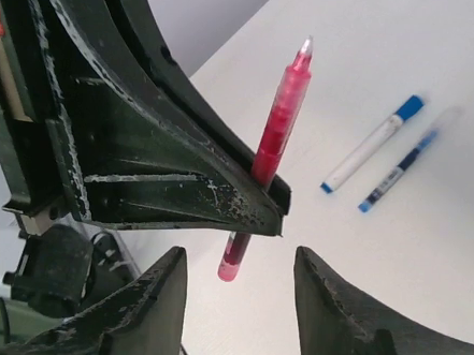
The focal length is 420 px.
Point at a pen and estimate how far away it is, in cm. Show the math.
Pixel: (412, 105)
Edge pixels: (323, 190), (420, 98)
Size in pixels = sqrt((420 - 323)^2 + (190 - 98)^2) = 134 px
Actual size: about 14.5 cm
Depth = focal length * actual size / size in pixels = 420 * 14.5 / 134 = 45.4 cm
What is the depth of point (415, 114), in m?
0.459
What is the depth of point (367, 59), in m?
0.529
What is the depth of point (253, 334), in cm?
42.9
